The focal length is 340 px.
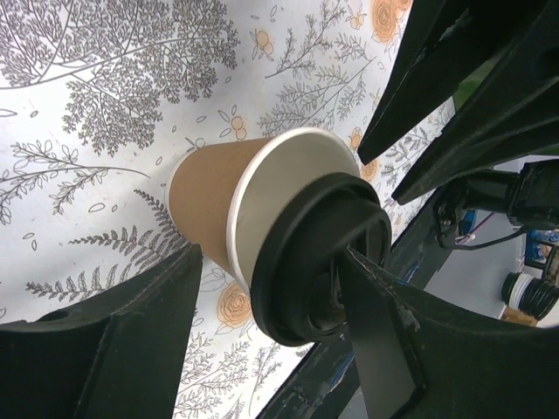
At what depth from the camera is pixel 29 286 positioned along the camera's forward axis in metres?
0.172

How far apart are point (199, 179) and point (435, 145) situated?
0.110 metres

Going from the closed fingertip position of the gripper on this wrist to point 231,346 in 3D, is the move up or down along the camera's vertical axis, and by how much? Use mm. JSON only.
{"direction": "down", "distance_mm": 88}

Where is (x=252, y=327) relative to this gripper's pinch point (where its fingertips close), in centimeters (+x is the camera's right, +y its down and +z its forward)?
(-1.5, 7.7, 13.3)

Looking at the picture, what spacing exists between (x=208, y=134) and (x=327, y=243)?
0.409 feet

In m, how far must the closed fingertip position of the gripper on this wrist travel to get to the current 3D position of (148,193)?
0.095

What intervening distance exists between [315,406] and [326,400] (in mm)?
18

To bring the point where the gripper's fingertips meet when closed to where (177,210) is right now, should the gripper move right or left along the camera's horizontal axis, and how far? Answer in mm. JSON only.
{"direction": "left", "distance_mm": 52}

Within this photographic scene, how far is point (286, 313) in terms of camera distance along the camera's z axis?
0.141m

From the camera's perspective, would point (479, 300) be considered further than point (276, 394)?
Yes

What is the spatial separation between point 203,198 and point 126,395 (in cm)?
9.9

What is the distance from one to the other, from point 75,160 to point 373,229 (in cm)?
15.2

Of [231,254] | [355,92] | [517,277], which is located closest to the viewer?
[231,254]

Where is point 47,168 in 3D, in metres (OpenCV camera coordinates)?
(-0.111, -0.022, 0.167)

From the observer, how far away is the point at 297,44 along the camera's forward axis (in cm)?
25.6

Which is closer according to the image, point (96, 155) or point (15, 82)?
point (15, 82)

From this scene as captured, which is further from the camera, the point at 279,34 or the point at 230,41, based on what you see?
the point at 279,34

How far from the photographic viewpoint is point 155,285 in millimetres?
97

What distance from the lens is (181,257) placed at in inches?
4.98

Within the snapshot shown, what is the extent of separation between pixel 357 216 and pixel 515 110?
0.218 ft

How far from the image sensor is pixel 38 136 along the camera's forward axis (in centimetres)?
16.2

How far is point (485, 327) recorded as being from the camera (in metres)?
0.064

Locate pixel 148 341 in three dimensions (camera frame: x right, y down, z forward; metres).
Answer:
(-0.032, 0.033, 0.088)

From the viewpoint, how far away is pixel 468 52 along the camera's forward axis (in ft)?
0.485

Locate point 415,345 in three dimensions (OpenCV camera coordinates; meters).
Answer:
(0.030, 0.028, 0.071)

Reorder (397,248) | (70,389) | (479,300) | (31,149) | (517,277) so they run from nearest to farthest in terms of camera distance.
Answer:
(70,389)
(31,149)
(397,248)
(479,300)
(517,277)

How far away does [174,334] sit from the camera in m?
0.111
